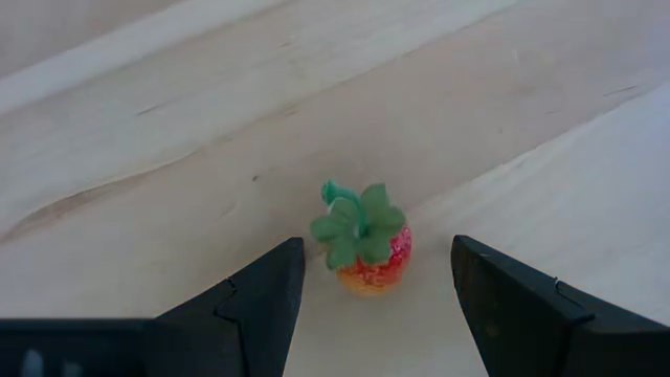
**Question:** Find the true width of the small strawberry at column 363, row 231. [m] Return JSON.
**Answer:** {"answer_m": 0.024}

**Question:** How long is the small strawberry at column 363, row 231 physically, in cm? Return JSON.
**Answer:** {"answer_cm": 3.5}

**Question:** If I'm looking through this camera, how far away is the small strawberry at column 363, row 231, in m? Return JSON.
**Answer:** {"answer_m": 0.098}

